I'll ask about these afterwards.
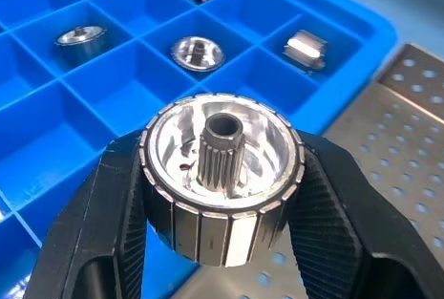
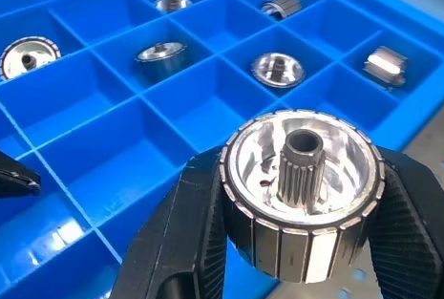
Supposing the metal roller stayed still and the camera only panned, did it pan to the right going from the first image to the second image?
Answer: no
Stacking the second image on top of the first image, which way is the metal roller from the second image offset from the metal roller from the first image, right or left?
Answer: right
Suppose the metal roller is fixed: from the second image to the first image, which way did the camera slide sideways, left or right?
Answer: right
